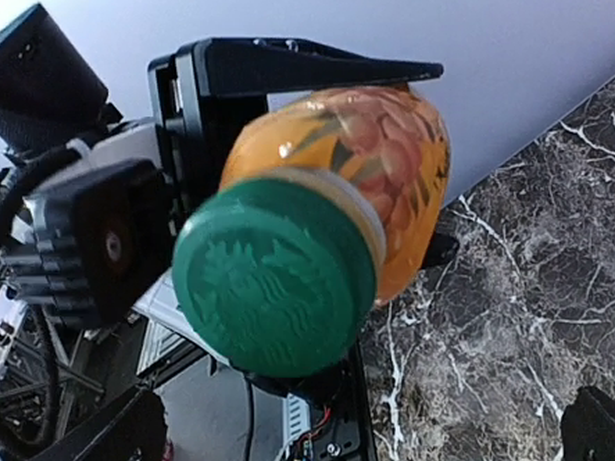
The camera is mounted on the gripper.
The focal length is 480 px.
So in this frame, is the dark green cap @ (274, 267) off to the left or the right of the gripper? Left
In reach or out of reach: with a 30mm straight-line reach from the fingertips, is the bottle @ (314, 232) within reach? No
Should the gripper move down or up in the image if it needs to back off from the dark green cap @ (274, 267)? Down
